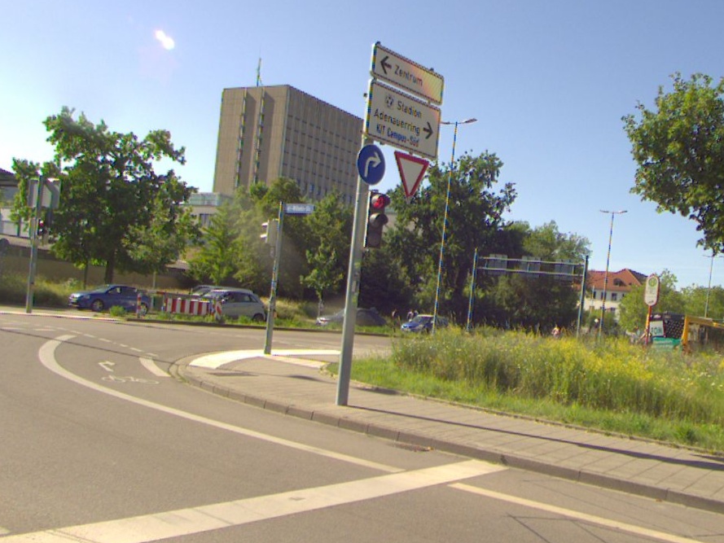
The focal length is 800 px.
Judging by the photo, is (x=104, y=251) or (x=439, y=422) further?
(x=104, y=251)

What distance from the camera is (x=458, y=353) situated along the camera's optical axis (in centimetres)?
1539

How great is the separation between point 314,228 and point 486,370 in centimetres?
6687

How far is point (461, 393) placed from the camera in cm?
1375

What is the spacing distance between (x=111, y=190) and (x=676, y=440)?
46.8 m

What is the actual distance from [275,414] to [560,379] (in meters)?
5.41

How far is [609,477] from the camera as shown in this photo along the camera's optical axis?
28.6 ft

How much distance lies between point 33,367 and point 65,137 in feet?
138

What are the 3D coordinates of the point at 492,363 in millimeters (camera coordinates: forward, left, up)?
(15011, -2494, -1683)

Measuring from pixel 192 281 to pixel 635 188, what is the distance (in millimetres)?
54347

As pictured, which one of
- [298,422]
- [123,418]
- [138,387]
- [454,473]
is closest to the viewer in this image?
[454,473]

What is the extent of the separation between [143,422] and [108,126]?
46895mm

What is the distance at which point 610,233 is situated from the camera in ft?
237

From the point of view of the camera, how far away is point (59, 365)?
14.4 meters

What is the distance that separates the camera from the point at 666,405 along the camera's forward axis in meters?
12.9

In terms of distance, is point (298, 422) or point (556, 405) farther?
point (556, 405)

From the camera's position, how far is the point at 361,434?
10.7 metres

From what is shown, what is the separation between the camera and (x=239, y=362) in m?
17.5

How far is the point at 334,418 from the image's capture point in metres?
11.1

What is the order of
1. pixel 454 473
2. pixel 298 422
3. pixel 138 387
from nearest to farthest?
1. pixel 454 473
2. pixel 298 422
3. pixel 138 387

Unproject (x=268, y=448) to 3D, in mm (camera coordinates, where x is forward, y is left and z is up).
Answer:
(8735, 998, -1862)

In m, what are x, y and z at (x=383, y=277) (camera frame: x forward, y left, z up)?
(80.12, -2.35, -0.60)
